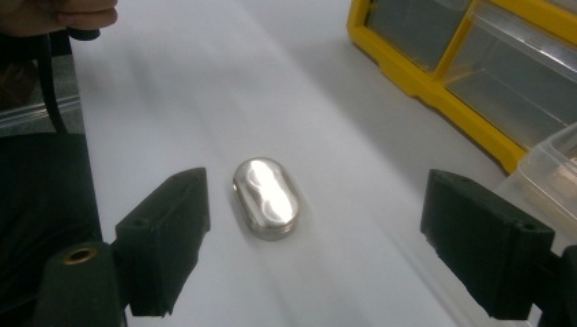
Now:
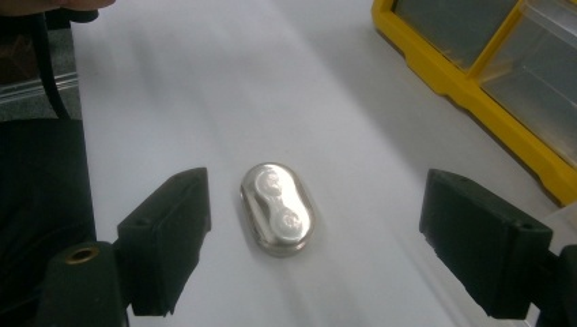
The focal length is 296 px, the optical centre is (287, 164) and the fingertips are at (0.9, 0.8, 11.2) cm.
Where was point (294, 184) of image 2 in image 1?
[282, 176]
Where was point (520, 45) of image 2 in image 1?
[475, 50]
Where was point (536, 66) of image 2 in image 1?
[493, 68]
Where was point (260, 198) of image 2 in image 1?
[251, 188]
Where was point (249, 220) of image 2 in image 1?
[242, 208]
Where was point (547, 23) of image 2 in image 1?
[495, 31]
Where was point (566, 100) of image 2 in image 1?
[520, 96]
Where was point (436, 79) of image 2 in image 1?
[406, 83]
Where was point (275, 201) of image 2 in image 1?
[265, 190]
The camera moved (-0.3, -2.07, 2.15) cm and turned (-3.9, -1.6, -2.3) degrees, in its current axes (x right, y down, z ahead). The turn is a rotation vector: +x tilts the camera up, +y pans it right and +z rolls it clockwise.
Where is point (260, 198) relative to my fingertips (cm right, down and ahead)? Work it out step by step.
Match in image 1: (251, 188)
Lens distortion: small
Corrected for the turn = (251, 188) rotated by (3.9, 1.6, 2.3) degrees = (259, 166)
Disparity in y = 166 − 198 = -32 px
Pixels from centre = 166 − 164 = 2 px
Depth = (focal length × move down − pixels from centre × move ahead) ÷ disparity = (296 × (-2.07) − 2 × 2.15) ÷ (-32) = (-612.72 − 4.3) ÷ (-32) = -617.02 ÷ (-32) = 19.3 cm
Right of the camera = (x − centre x) × depth ÷ focal length = (260 − 287) × 19.3 ÷ 296 = -1.8 cm
Down from the camera = (y − centre y) × depth ÷ focal length = (198 − 164) × 19.3 ÷ 296 = 2.2 cm
From the fingertips = (right, down, depth) − fingertips = (-1.8, 2.2, 19.3) − (0.9, 0.8, 11.2) = (-2.7, 1.4, 8.1) cm
Between the fingers? no
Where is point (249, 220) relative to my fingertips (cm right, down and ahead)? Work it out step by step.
Match in image 1: (242, 208)
Lens distortion: small
Corrected for the turn = (242, 208) rotated by (3.9, 1.6, 2.3) degrees = (249, 186)
Disparity in y = 186 − 220 = -34 px
Pixels from centre = 186 − 164 = 22 px
Depth = (focal length × move down − pixels from centre × move ahead) ÷ disparity = (296 × (-2.07) − 22 × 2.15) ÷ (-34) = (-612.72 − 47.3) ÷ (-34) = -660.02 ÷ (-34) = 19.4 cm
Right of the camera = (x − centre x) × depth ÷ focal length = (249 − 287) × 19.4 ÷ 296 = -2.5 cm
Down from the camera = (y − centre y) × depth ÷ focal length = (220 − 164) × 19.4 ÷ 296 = 3.7 cm
From the fingertips = (right, down, depth) − fingertips = (-2.5, 3.7, 19.4) − (0.9, 0.8, 11.2) = (-3.4, 2.9, 8.2) cm
Between the fingers? no
